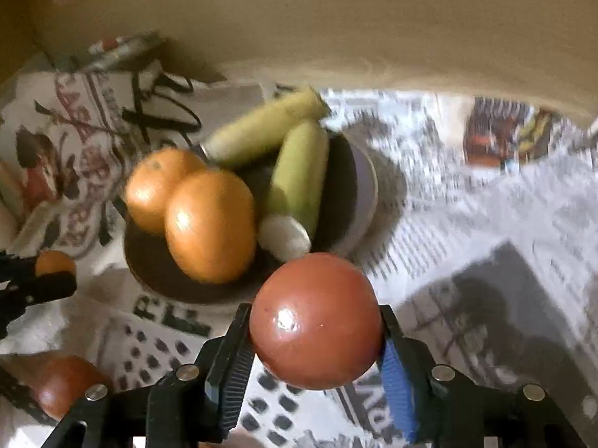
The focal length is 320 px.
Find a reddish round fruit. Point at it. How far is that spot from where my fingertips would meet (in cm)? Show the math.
Where the fingertips would meet: at (315, 324), depth: about 12.9 cm
Reddish round fruit: at (316, 326), depth: about 8.9 cm
Ahead = object depth - fingertip depth = 8.9 - 12.9 = -4.0 cm
Right of the fingertips: about 0.0 cm
Down from the fingertips: about -1.1 cm
Distance = sqrt(ahead^2 + right^2 + down^2) = sqrt((-4.0)^2 + 0.0^2 + (-1.1)^2) = 4.1 cm
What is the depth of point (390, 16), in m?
0.225
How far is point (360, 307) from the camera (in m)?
0.093
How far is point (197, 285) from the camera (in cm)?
17.8
